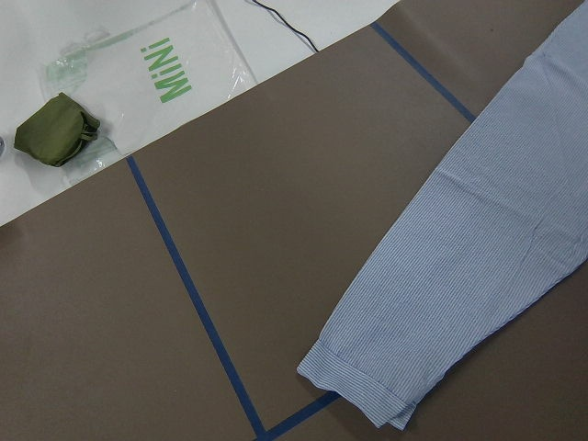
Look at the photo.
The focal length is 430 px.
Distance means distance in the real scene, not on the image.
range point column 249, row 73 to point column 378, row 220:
0.41 m
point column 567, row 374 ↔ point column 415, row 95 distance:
0.37 m
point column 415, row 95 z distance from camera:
0.56 m
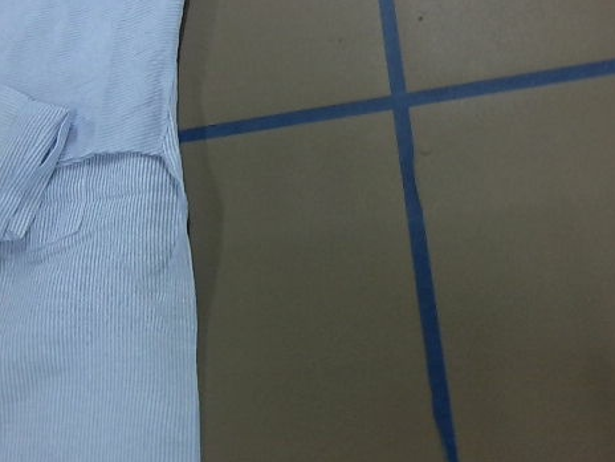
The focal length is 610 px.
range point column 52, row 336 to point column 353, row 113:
0.24 m
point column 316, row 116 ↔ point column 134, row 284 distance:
0.16 m
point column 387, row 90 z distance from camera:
0.39 m
